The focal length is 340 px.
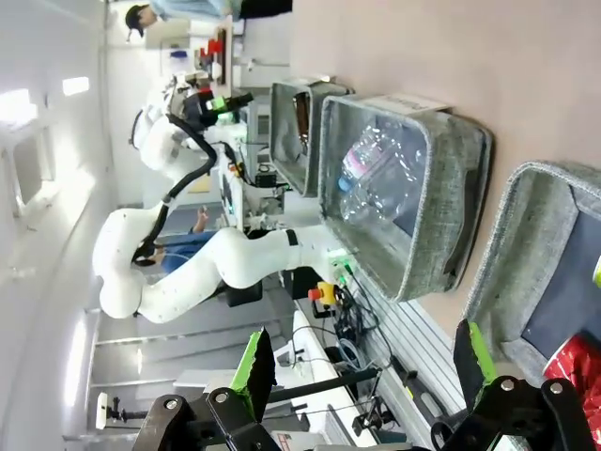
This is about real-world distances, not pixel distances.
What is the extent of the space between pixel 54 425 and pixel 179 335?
167.8 cm

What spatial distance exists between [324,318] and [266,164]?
1.454m

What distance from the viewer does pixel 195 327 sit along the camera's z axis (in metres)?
3.464

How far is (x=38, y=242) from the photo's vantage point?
7.717 feet

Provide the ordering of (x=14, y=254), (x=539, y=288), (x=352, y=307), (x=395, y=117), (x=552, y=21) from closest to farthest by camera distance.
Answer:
(x=552, y=21), (x=539, y=288), (x=395, y=117), (x=352, y=307), (x=14, y=254)

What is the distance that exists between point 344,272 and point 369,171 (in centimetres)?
48.4

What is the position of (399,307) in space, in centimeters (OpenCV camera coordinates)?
(24.7, 17.1, 77.6)

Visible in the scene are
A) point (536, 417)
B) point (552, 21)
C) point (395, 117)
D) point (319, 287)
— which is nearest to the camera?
point (536, 417)

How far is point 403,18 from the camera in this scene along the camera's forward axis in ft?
1.355

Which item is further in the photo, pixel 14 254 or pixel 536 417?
pixel 14 254

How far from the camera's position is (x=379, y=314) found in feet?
2.836

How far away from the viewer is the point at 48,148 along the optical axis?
2.681m

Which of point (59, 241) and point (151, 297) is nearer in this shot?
point (151, 297)

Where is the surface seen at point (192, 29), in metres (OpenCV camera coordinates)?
(-1.632, -3.249, 4.572)

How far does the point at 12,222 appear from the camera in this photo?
1938 mm

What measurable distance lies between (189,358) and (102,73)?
4.412 m

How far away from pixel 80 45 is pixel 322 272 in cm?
453.7

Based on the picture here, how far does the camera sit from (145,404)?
2.665 m

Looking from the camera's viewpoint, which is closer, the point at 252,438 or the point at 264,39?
the point at 252,438

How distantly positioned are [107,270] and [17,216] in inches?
84.52

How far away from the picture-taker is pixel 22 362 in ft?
5.614

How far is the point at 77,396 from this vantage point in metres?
2.420

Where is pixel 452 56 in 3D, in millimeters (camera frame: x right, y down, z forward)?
(191, -218, 349)
